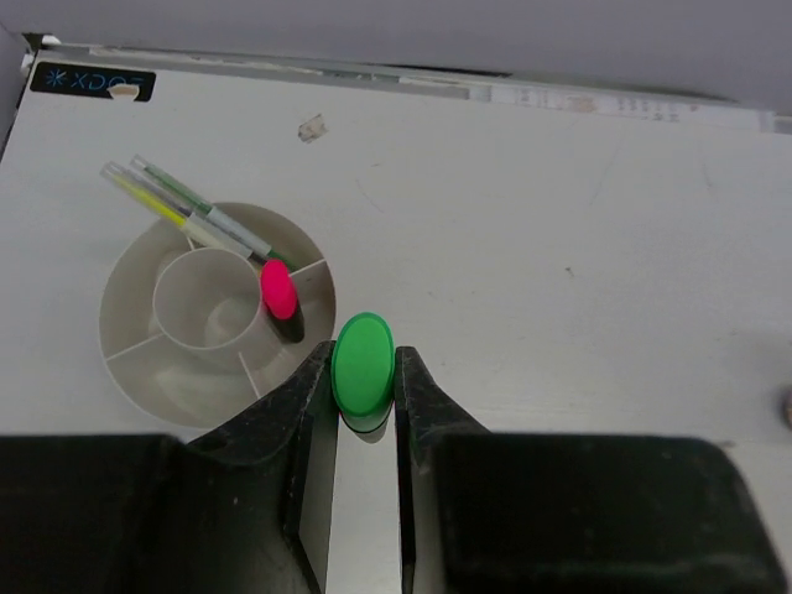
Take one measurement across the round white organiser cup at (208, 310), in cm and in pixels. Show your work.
Physical size: about 14.7 cm
Opposite edges: (120, 388), (301, 230)
Size in pixels = sqrt((301 - 120)^2 + (388 - 230)^2) = 240 px
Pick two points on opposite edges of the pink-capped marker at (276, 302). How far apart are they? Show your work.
Physical size: about 2.0 cm
Opposite edges: (264, 306), (298, 297)
Size in pixels = sqrt((298 - 264)^2 + (306 - 297)^2) = 35 px
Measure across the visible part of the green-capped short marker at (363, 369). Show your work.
Physical size: about 3.3 cm
Opposite edges: (363, 313), (363, 432)
Size in pixels = 432 - 313 = 119 px
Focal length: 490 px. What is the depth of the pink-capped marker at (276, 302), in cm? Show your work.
Depth = focal length * physical size / size in pixels = 490 * 2.0 / 35 = 28.0 cm
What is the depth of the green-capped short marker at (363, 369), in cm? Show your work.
Depth = focal length * physical size / size in pixels = 490 * 3.3 / 119 = 13.6 cm
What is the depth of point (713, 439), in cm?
39.1
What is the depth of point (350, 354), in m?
0.131
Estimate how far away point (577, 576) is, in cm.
2.9
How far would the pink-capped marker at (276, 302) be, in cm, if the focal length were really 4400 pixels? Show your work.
Depth = focal length * physical size / size in pixels = 4400 * 2.0 / 35 = 251.4 cm
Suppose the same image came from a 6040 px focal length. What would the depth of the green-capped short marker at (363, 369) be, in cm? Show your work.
Depth = focal length * physical size / size in pixels = 6040 * 3.3 / 119 = 167.5 cm
